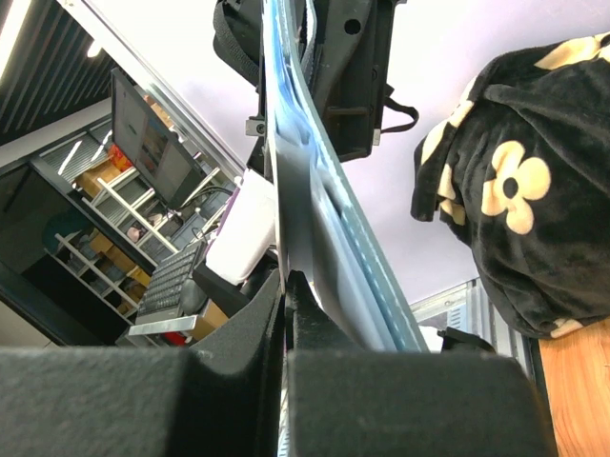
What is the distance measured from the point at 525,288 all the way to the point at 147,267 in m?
4.32

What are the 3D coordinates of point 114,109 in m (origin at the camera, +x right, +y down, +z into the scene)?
(-0.328, -0.206, 0.702)

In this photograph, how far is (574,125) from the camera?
1.423 ft

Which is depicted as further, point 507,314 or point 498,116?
point 507,314

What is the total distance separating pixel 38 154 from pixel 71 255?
1110mm

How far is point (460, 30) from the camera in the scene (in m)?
0.56

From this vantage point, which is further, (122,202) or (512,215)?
(122,202)

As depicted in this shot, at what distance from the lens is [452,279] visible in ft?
2.60

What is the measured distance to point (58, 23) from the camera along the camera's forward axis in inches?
123.78

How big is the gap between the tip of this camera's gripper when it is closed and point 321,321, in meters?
0.06

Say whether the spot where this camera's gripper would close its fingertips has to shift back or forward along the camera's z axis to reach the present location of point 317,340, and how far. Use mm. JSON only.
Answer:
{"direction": "back", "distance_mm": 65}

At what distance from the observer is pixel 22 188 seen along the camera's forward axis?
13.984ft

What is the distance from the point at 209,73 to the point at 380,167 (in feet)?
1.10

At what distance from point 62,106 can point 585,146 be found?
188.36 inches

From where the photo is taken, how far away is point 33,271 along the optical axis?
4112 millimetres

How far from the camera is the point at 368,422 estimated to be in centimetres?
3.0

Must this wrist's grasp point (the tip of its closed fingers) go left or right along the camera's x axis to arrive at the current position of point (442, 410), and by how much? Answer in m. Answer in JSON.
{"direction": "right", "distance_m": 0.016}

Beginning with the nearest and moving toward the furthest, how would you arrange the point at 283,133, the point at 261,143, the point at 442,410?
the point at 442,410 → the point at 283,133 → the point at 261,143

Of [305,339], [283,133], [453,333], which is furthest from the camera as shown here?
[453,333]

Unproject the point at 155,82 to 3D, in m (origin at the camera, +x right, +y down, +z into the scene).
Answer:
(-0.266, -0.261, 0.726)

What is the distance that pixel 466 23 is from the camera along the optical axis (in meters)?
0.55

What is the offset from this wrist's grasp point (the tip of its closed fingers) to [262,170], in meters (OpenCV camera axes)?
(-0.033, -0.071, 0.222)

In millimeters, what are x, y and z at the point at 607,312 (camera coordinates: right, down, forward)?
(384, 107, 515)

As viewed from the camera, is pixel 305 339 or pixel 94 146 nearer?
pixel 305 339

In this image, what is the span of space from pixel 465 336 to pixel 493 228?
5.76 inches

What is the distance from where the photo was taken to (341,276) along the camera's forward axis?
0.11 meters

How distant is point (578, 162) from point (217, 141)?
574 millimetres
